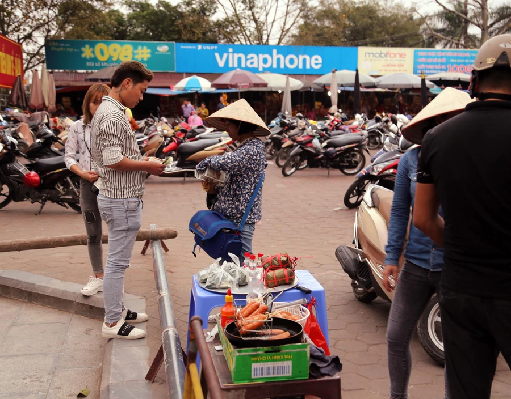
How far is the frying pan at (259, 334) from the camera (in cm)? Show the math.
Edge pixels: (226, 337), (303, 328)
Actual span ≈ 32.8 cm
Apparent span = √((303 − 226)² + (337 − 328)²) = 78 px
Focal length ≈ 530 px
Distance = focal length × actual span / apparent span = 530 × 32.8 / 78 = 222.9 cm
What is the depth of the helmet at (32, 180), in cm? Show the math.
Edge pixels: (23, 179), (40, 179)
Actual span ≈ 25.9 cm
Apparent span = 40 − 23 = 17 px
Distance = focal length × actual span / apparent span = 530 × 25.9 / 17 = 807.5 cm
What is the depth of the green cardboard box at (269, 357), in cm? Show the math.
Edge pixels: (223, 353), (309, 353)
Actual span ≈ 34.9 cm
Apparent span = 309 − 223 = 86 px
Distance = focal length × actual span / apparent span = 530 × 34.9 / 86 = 215.1 cm
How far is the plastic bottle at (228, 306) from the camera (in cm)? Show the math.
Edge pixels: (228, 288), (228, 323)
Actual span ≈ 17.0 cm
Apparent span = 323 − 288 = 35 px
Distance = focal length × actual span / apparent span = 530 × 17.0 / 35 = 257.4 cm
